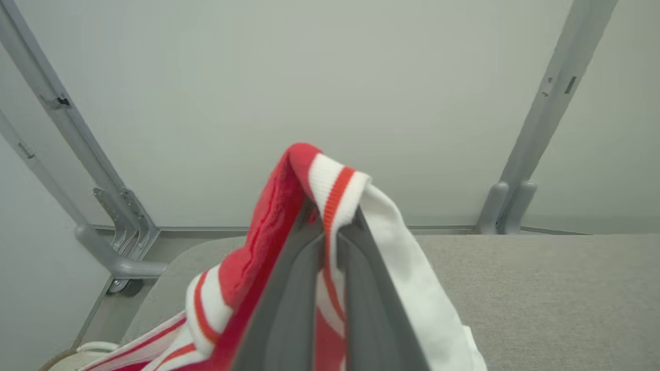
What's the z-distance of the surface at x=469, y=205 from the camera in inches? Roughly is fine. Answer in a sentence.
The surface at x=469, y=205 appears at a camera distance of 29 inches.

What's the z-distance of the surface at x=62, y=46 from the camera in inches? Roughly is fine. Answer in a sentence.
The surface at x=62, y=46 appears at a camera distance of 19 inches.

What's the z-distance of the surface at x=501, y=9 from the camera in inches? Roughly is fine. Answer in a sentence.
The surface at x=501, y=9 appears at a camera distance of 18 inches.

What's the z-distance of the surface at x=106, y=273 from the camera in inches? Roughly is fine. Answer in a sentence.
The surface at x=106, y=273 appears at a camera distance of 27 inches.

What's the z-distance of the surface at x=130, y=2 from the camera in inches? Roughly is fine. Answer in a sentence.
The surface at x=130, y=2 appears at a camera distance of 17 inches.

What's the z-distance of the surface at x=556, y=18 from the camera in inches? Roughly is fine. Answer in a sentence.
The surface at x=556, y=18 appears at a camera distance of 18 inches.

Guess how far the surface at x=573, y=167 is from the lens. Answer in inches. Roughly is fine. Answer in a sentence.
Looking through the camera, the surface at x=573, y=167 is about 26 inches away.

